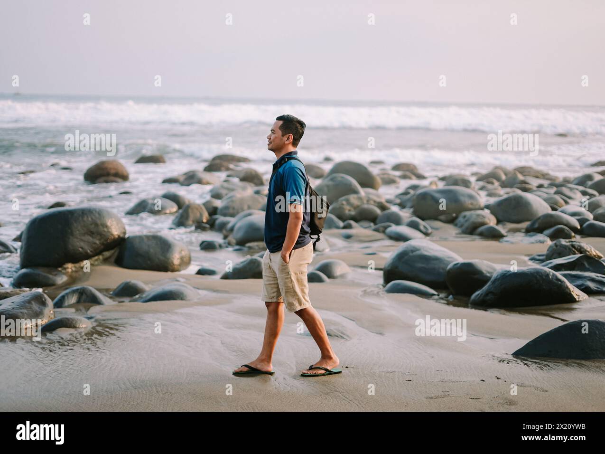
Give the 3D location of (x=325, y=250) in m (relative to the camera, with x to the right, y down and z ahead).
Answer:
(0.36, 0.36, 8.63)

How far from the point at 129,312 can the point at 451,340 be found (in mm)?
2899

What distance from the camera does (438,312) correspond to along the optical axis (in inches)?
216

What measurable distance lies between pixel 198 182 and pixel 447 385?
39.3ft

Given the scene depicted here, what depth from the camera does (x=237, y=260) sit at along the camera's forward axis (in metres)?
8.10

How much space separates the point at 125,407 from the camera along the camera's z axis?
328 centimetres

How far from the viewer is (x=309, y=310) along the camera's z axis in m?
3.77

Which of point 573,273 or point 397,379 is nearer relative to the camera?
point 397,379

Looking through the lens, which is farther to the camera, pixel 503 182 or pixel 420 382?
pixel 503 182

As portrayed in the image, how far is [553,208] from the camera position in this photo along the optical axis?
11460mm

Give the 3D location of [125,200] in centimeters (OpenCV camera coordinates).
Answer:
(-387, -58, 1231)

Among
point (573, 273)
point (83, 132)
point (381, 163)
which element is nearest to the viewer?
point (573, 273)

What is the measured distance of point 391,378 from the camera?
3773 mm

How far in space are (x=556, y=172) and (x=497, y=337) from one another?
16717 millimetres

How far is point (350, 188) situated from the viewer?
484 inches

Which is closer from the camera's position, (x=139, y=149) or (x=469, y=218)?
(x=469, y=218)

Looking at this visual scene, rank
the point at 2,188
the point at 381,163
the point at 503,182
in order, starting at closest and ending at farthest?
the point at 2,188 → the point at 503,182 → the point at 381,163

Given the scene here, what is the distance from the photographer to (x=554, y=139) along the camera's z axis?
3092cm

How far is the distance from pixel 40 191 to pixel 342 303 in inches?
382

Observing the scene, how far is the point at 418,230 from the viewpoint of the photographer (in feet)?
32.9

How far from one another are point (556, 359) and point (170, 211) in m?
8.60

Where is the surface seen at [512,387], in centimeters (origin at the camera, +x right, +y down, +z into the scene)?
(132, 101, 356)

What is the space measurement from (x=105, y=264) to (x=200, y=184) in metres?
7.62
